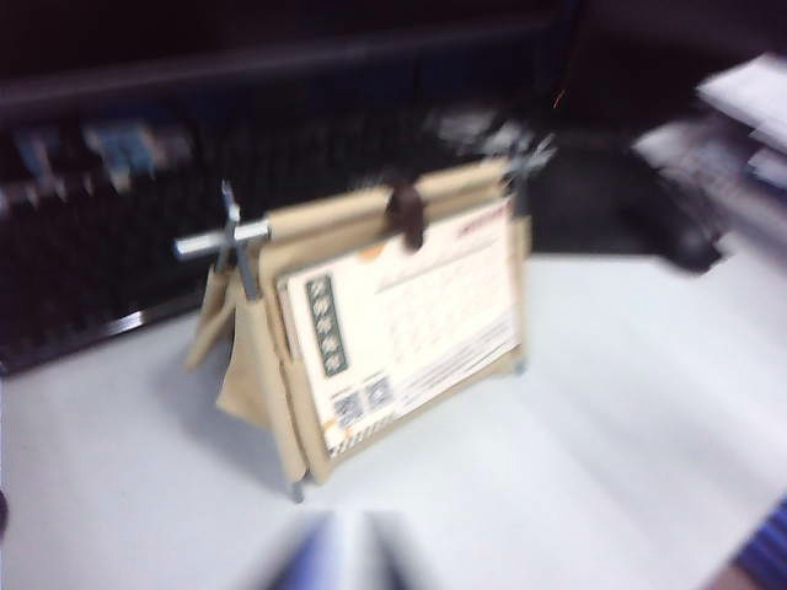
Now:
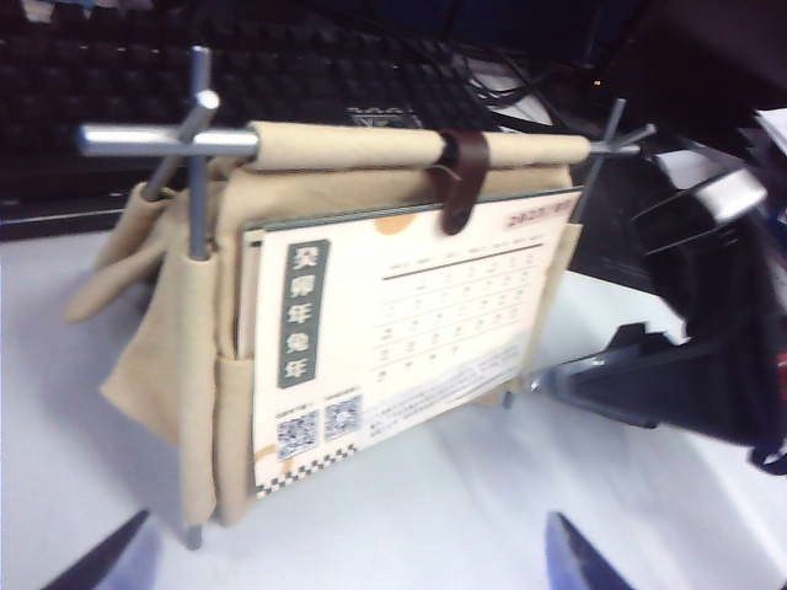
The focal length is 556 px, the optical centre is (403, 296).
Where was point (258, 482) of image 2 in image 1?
[330, 446]
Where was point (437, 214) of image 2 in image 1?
[399, 241]
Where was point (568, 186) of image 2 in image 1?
[498, 198]
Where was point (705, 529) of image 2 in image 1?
[715, 435]
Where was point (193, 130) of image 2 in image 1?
[231, 232]
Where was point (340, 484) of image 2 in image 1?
[394, 448]
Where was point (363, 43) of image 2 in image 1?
[349, 129]
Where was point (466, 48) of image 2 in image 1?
[439, 102]
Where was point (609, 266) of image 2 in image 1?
[598, 244]
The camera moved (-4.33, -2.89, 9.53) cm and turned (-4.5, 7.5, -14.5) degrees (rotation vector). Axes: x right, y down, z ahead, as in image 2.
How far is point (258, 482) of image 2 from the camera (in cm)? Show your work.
Same point in image 1: (330, 446)
Lens distortion: small
Without the rotation = (330, 446) rotated by (4.5, -7.5, 14.5) degrees = (226, 372)
Shift in y = 372 - 482 = -110 px
Pixels from centre = 372 - 296 = 76 px
Depth = (focal length * move down - pixels from centre * move ahead) / shift = (556 * (-2.89) - 76 * 9.53) / (-110) = (-1606.84 - 724.28) / (-110) = -2331.12 / (-110) = 21.2 cm
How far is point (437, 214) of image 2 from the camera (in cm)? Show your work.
Same point in image 1: (399, 241)
Lens distortion: small
Without the rotation = (399, 241) rotated by (4.5, -7.5, 14.5) degrees = (346, 188)
Shift in x = 346 - 437 = -91 px
Pixels from centre = 346 - 403 = -57 px
Depth = (focal length * move right - pixels from centre * move ahead) / shift = (556 * (-4.33) - (-57) * 9.53) / (-91) = (-2407.48 - (-543.21)) / (-91) = -1864.27 / (-91) = 20.5 cm
